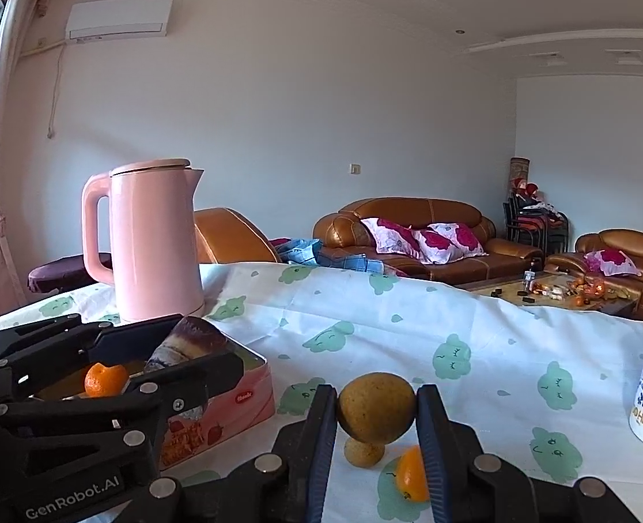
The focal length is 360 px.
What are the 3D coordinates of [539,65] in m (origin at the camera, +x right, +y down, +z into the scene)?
(2.525, -2.549, 3.277)

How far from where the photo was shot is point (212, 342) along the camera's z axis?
0.512ft

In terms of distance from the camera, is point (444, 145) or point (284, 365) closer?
point (284, 365)

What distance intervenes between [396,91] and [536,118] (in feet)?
6.990

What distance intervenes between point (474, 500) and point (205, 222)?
1596 millimetres

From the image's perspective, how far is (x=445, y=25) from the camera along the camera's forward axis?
2.995m

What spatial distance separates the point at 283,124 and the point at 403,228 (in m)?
1.266

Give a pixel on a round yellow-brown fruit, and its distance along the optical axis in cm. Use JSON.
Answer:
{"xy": [377, 407], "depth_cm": 10.4}

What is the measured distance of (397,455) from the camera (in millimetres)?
221

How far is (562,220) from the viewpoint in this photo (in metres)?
3.370

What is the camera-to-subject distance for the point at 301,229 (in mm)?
2906

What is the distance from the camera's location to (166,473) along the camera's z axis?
199 millimetres

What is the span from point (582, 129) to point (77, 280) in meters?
4.993

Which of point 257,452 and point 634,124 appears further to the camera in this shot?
point 634,124

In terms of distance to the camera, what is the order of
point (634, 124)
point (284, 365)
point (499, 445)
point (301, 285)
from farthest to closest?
point (634, 124) > point (301, 285) > point (284, 365) > point (499, 445)

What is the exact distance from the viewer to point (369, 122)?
3029 millimetres

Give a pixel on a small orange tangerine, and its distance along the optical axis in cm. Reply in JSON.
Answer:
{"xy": [413, 475], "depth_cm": 17.7}

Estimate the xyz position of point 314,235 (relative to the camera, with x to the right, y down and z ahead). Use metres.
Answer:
(-0.056, -0.211, 2.880)

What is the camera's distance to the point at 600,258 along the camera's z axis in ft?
8.267
